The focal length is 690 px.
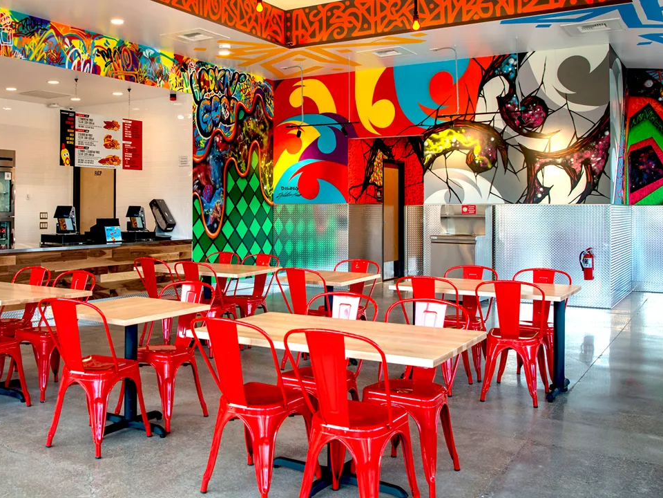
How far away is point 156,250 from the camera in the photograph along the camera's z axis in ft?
30.8

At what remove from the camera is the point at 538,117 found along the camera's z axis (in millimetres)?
9893

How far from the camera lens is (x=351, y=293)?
4.38 m

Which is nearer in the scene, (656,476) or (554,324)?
(656,476)

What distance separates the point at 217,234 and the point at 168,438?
6.76 m

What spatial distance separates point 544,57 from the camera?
9.77 m

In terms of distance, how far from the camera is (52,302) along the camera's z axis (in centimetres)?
396

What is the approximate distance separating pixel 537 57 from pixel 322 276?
5234 millimetres

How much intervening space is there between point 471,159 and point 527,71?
57.2 inches

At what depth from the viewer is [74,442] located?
4096mm

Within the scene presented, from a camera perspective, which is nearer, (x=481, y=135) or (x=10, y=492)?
(x=10, y=492)

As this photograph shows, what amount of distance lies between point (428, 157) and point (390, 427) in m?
8.05

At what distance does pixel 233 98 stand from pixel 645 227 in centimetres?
706

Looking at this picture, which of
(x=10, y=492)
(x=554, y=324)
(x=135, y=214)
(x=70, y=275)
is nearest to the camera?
(x=10, y=492)

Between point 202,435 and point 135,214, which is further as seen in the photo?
point 135,214

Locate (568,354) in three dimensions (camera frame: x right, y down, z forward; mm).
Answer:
(2308, 1026, 6812)

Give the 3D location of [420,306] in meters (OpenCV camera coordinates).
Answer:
(0.57, 0.36, 4.44)

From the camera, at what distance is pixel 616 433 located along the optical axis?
4.43 metres

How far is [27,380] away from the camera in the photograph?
5554mm

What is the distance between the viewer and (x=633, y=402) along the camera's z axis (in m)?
5.16

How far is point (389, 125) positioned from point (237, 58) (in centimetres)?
259

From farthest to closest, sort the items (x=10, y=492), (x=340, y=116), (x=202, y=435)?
1. (x=340, y=116)
2. (x=202, y=435)
3. (x=10, y=492)

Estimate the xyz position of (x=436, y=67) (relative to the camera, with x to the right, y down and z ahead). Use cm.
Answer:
(159, -274, 1049)
